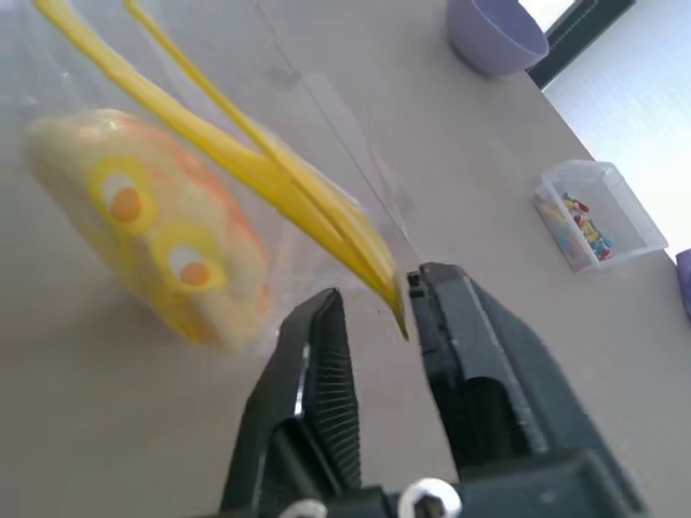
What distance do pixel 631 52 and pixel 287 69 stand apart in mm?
670

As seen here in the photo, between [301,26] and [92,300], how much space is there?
247 mm

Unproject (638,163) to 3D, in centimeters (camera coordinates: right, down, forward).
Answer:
(47.9, -15.3, 68.1)

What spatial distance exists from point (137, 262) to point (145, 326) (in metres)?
0.039

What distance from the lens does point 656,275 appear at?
0.463 m

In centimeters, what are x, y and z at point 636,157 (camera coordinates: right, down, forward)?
(47.7, -16.4, 68.3)

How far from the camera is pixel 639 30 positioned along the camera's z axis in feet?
2.161

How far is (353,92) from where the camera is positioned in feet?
0.976

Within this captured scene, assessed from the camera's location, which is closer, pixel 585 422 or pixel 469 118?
pixel 585 422

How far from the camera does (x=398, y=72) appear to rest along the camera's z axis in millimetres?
350

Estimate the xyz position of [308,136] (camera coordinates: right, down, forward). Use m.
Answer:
(-0.019, -0.071, 0.248)

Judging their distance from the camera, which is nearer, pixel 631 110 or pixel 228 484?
pixel 228 484

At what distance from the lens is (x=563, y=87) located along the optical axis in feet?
2.426

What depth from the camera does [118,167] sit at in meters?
0.106

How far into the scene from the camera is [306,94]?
0.266 metres

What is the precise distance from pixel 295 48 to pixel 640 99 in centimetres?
64.4

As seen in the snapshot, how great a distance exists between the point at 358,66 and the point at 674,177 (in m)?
0.601

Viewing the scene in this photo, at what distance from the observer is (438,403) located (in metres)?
0.065

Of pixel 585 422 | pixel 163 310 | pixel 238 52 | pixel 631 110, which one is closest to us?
pixel 585 422

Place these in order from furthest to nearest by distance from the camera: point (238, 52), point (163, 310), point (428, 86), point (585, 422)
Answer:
1. point (428, 86)
2. point (238, 52)
3. point (163, 310)
4. point (585, 422)

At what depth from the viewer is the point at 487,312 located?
0.069m

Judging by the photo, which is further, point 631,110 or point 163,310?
point 631,110
